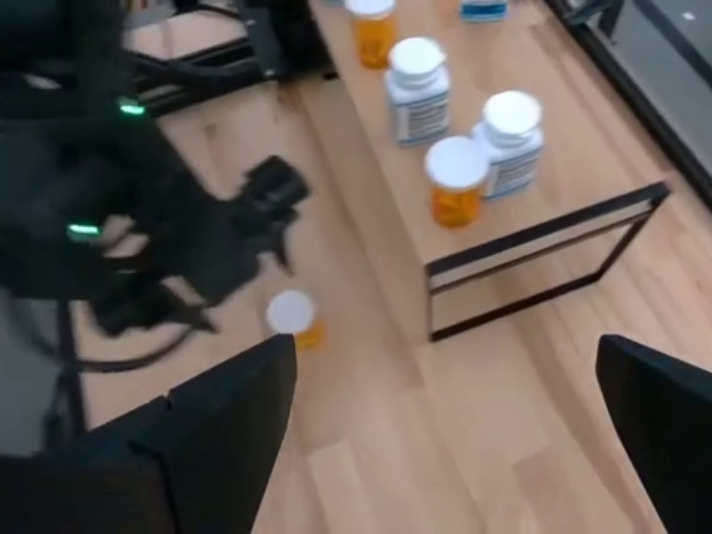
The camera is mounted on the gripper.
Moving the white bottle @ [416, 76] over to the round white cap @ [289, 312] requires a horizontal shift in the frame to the left.
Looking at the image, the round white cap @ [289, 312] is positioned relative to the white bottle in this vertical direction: down.
